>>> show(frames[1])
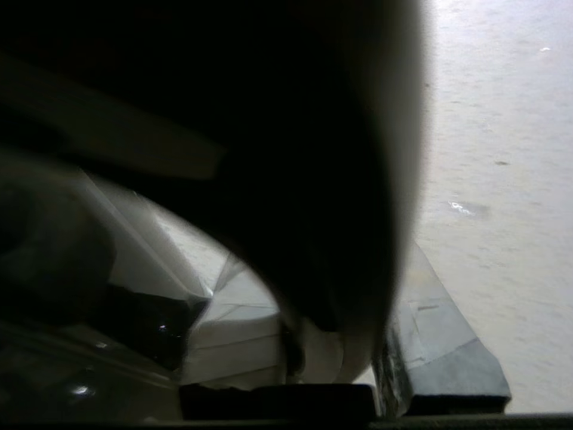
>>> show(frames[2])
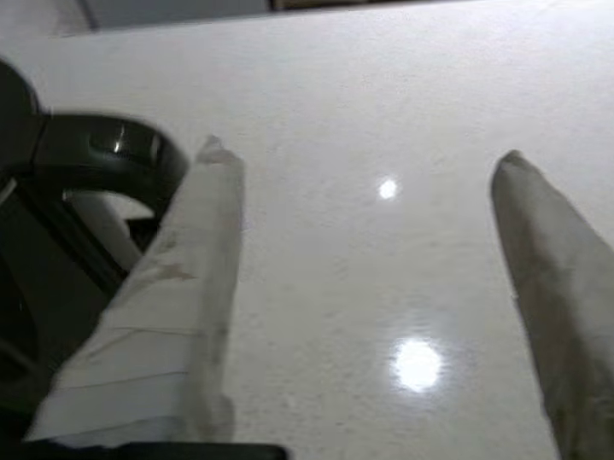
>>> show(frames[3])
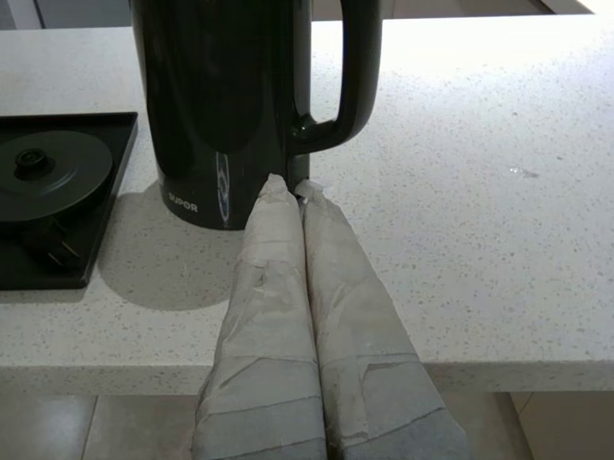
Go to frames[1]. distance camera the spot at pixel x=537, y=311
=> 21.2 centimeters
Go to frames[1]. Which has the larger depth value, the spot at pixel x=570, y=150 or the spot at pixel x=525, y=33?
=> the spot at pixel x=525, y=33
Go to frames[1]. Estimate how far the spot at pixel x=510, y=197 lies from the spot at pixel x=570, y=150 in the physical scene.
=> 6.2 centimeters
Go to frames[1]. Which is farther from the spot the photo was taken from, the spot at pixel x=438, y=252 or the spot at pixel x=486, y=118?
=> the spot at pixel x=486, y=118
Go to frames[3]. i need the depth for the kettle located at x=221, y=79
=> 34.2 centimeters
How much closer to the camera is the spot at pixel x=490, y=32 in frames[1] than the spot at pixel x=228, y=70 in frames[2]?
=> 28.9 centimeters
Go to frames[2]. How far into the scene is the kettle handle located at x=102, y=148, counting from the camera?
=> 21.8 centimeters
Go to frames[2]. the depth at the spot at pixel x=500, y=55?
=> 56.8 centimeters
